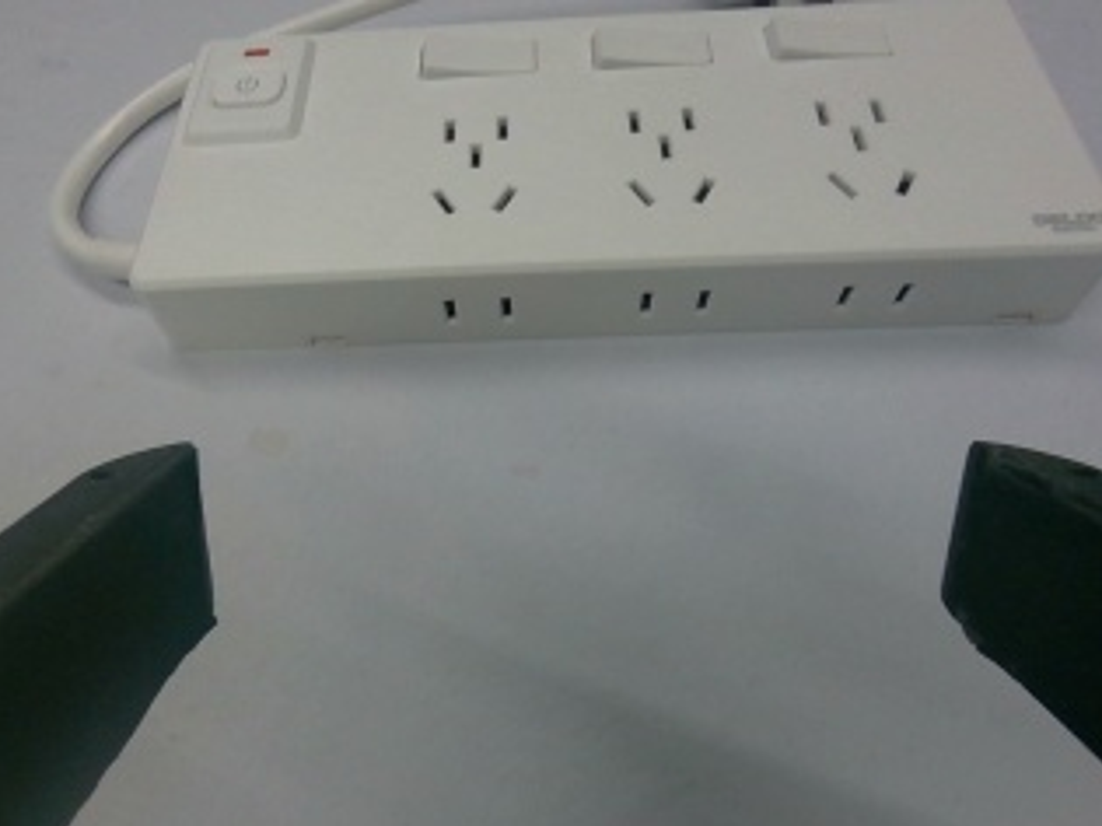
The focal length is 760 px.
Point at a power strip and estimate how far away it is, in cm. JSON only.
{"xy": [638, 166], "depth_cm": 17.3}
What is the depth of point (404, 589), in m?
0.153
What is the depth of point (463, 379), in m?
0.177
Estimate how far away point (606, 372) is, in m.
0.176
